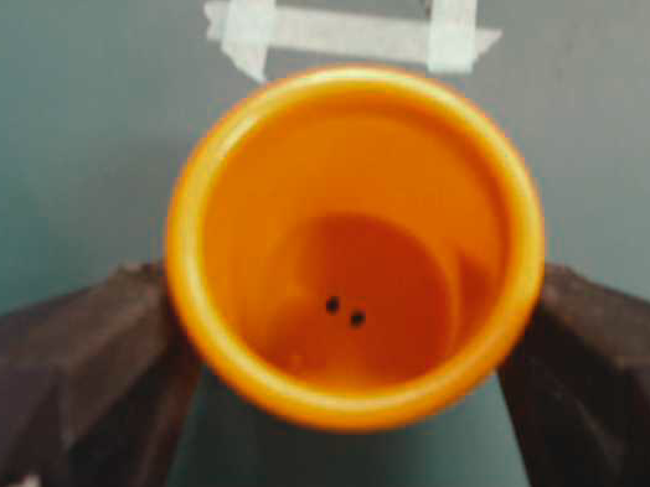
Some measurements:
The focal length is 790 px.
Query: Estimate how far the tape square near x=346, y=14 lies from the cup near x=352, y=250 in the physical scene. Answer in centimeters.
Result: Roughly 7.1 cm.
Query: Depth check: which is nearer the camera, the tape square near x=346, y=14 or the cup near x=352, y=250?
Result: The cup.
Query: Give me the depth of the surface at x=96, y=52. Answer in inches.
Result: Roughly 7.9 in.
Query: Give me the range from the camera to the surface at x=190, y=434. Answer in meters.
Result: Roughly 0.165 m.
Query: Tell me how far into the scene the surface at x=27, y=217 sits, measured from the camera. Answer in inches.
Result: Roughly 7.2 in.
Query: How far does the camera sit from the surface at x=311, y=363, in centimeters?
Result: Roughly 17.2 cm.
